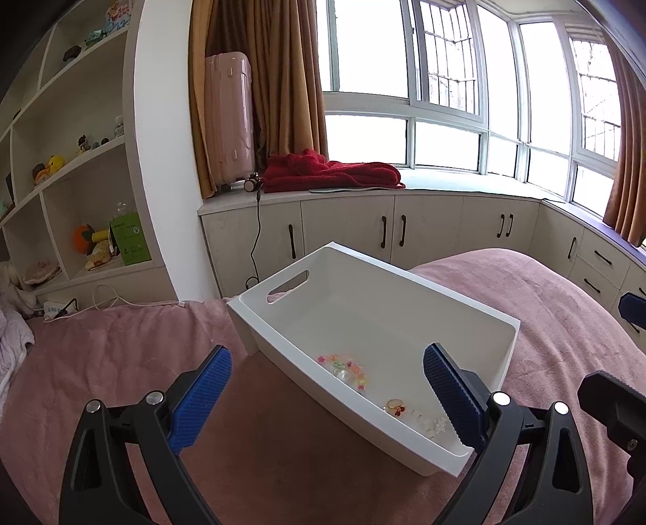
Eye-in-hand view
(1) please estimate depth for point (378, 203)
Report lengths in cm. Leave out the unit.
Solution: 87.0
(2) how far away is point (293, 410) from the camera in this shot
Report lengths in cm. Leave out the unit.
Solution: 26.1
(3) Based on this photo, what's the distance between point (368, 99) and point (231, 396)? Report lengths in cm. Leave out the unit.
Solution: 153.2
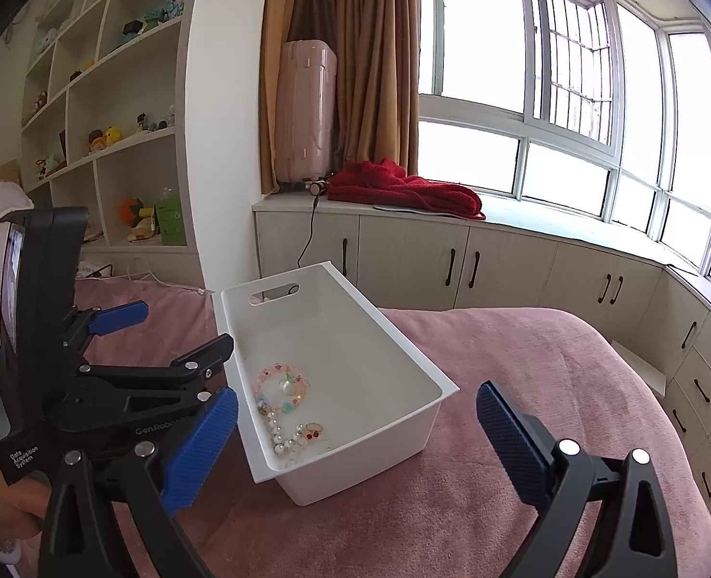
(4) please estimate depth for point (277, 358)
Report lengths in cm. Leave out the unit.
Solution: 41.3
(5) how far away is point (269, 98) from the camera in this shot
Report lengths in cm. Leave out the unit.
Solution: 82.9
(6) Based on this photo, what's the distance between point (353, 545) and point (389, 216)? Report lengths in cm. Leave out the unit.
Solution: 84.5
